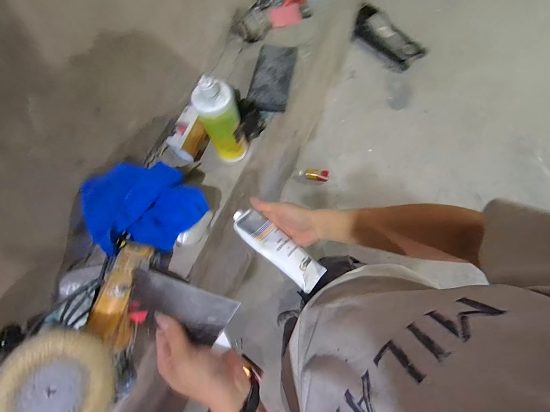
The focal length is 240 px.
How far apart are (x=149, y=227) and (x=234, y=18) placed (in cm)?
72.0

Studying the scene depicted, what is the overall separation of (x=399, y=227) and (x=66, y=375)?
0.566 m

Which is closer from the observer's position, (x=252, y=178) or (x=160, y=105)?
(x=160, y=105)

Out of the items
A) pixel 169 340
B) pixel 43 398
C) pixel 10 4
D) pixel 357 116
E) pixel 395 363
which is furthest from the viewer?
pixel 357 116

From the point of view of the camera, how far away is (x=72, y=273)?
1.800 ft

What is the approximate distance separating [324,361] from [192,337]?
0.175 m

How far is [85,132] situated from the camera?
0.464 m

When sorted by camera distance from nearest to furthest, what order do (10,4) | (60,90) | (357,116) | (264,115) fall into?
(10,4), (60,90), (264,115), (357,116)

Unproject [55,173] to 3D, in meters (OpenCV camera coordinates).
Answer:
(-0.416, -0.063, 0.455)

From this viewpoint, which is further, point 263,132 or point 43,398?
point 263,132

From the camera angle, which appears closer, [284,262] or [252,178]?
[284,262]

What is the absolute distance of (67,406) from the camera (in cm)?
35.8

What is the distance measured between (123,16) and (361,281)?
68.4 centimetres

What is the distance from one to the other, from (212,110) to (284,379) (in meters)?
0.535

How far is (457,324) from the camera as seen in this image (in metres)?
0.212

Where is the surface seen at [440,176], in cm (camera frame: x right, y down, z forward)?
(103.6, -18.4, 151.3)

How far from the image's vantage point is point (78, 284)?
54.3cm

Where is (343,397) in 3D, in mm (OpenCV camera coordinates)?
(71, 197, 249)

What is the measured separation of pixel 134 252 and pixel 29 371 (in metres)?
0.223

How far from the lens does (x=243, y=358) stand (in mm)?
1214

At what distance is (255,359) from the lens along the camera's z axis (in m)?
1.210

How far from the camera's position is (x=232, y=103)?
0.505 m

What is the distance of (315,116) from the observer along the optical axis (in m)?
1.446
